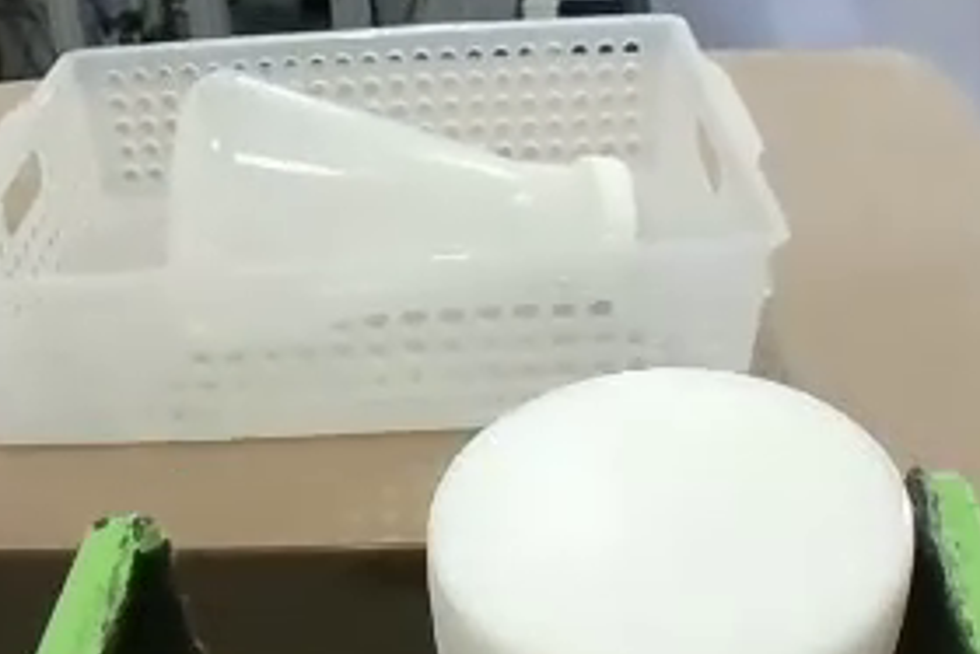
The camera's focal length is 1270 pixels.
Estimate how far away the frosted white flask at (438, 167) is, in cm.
46.2
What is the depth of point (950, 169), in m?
0.586
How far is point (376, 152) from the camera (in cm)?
44.6
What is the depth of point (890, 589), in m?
0.113
